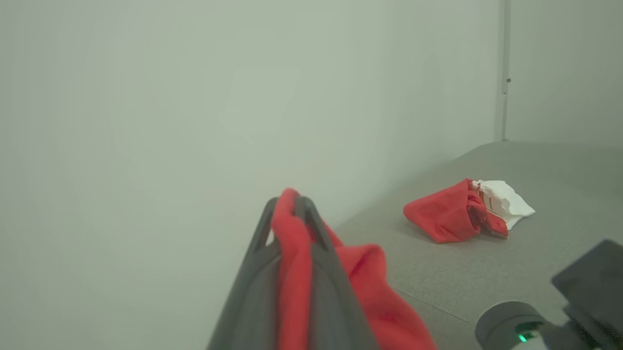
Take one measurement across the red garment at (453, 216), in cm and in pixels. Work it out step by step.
Real span ≈ 9.9 cm
Opposite edges: (442, 190), (464, 240)
Apparent span = √((464 − 442)² + (240 − 190)²) = 55 px
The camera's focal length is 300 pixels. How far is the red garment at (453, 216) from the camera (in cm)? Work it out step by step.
Distance = focal length × real span ÷ apparent span = 300 × 9.9 ÷ 55 = 54.0 cm
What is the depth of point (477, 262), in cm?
50.2
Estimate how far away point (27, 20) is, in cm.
38.7
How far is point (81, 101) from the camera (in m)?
0.448
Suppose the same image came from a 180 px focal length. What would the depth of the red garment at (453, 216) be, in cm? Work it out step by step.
Distance = focal length × real span ÷ apparent span = 180 × 9.9 ÷ 55 = 32.4 cm
